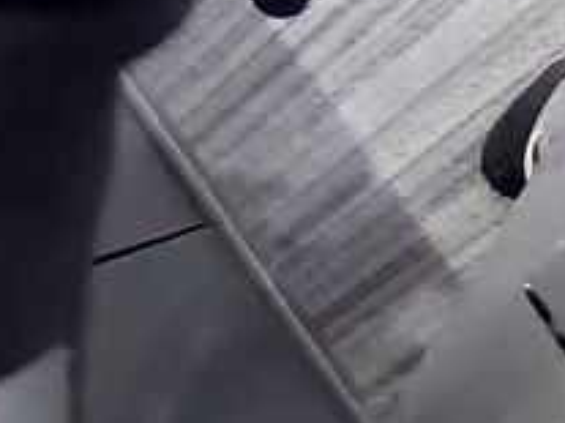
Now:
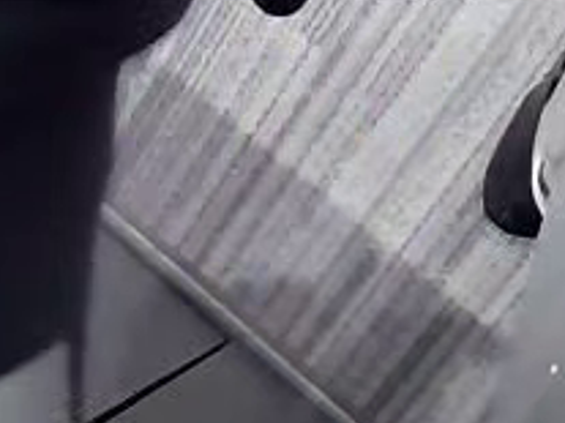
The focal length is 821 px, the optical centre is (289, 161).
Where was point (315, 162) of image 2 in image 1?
[334, 74]
